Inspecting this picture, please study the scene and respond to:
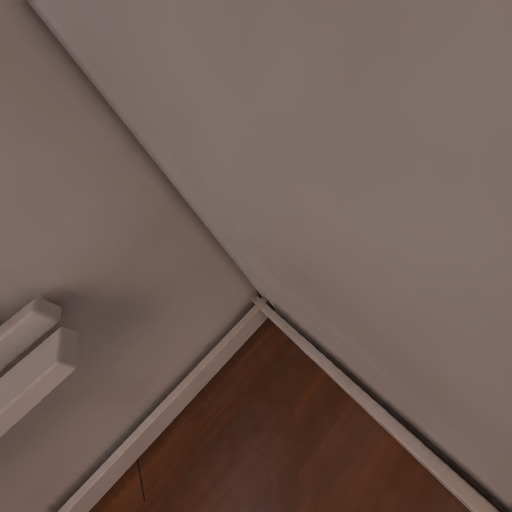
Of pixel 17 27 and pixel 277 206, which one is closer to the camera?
pixel 277 206

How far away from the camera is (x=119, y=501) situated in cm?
70.4

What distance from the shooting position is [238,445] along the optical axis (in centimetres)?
66.6

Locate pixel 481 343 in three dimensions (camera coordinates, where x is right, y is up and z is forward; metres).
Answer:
(0.128, -0.050, 0.118)

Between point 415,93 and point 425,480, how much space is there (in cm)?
78.7

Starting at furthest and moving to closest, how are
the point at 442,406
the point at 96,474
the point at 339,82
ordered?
the point at 96,474, the point at 442,406, the point at 339,82

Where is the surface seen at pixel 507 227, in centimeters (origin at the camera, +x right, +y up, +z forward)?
(8.4, 1.0, 6.9)

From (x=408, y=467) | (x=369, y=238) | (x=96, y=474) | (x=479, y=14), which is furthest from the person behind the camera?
(x=96, y=474)

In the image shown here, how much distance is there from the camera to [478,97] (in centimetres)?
5.4

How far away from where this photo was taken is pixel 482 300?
3.81 inches

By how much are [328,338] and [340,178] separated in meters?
0.426

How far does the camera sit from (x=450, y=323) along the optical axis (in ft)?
0.409

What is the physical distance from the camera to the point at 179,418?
793mm

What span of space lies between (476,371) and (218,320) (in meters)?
0.720

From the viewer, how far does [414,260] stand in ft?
0.360

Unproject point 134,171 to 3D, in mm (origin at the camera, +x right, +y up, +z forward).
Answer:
(-259, 180, 442)

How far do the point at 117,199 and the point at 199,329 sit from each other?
0.493 m

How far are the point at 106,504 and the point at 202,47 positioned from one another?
1.241 m

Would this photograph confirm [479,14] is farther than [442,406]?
No

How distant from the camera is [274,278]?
41.5 centimetres

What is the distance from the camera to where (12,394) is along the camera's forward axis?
1.029ft

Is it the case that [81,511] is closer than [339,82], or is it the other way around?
[339,82]

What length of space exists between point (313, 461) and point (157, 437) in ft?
1.913
